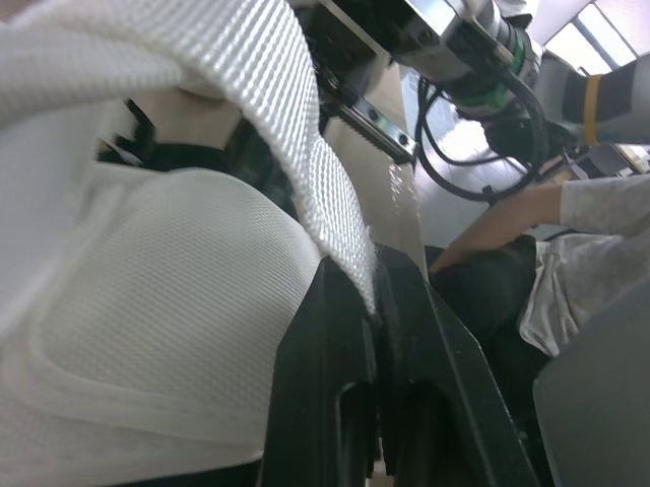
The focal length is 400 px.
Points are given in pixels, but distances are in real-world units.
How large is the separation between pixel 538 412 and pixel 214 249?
0.251 metres

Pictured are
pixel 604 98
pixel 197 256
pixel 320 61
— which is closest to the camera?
pixel 197 256

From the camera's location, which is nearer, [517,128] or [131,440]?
[131,440]

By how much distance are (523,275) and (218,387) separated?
3.023 ft

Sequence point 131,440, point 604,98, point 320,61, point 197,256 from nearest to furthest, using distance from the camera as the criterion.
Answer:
1. point 131,440
2. point 197,256
3. point 320,61
4. point 604,98

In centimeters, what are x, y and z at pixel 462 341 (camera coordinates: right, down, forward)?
(2.1, 1.5, 6.3)

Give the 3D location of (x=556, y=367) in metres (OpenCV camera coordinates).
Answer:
(0.151, 0.082, 0.265)

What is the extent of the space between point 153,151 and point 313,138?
114 mm

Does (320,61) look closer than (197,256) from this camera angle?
No

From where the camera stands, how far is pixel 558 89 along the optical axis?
294 millimetres

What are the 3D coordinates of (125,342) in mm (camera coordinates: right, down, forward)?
(-39, 19, 77)

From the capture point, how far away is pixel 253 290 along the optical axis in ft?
0.317

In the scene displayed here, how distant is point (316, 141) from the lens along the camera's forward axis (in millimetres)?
77

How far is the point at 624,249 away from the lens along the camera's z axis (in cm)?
81.5

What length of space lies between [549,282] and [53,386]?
3.288 ft

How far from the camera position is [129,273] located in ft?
0.290

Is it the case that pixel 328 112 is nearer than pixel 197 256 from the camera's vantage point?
No

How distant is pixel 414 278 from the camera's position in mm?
71

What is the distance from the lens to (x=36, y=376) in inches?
2.79

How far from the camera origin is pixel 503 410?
0.056m

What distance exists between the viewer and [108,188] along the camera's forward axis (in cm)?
10.7

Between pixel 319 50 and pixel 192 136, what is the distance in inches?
3.46

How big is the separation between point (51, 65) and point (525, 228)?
0.913 m
